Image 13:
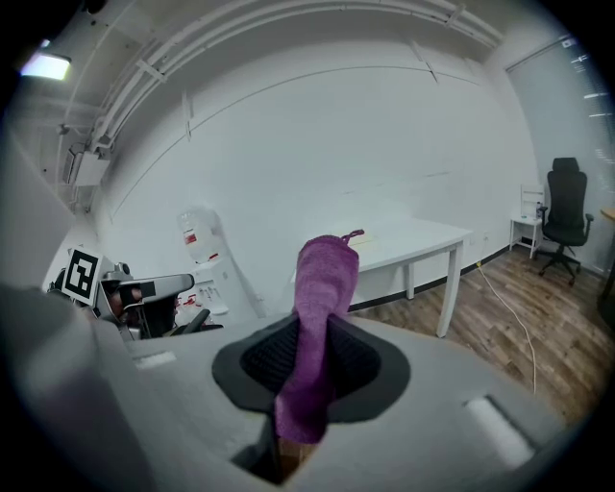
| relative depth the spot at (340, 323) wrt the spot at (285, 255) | -1147mm |
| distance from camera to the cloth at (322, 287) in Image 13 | 106mm |
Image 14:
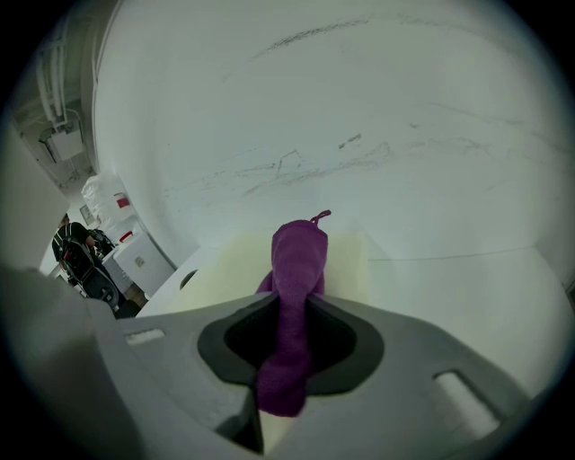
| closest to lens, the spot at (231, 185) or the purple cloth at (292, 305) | the purple cloth at (292, 305) |
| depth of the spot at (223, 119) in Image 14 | 150mm |
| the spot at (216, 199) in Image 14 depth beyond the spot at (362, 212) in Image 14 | 84mm |
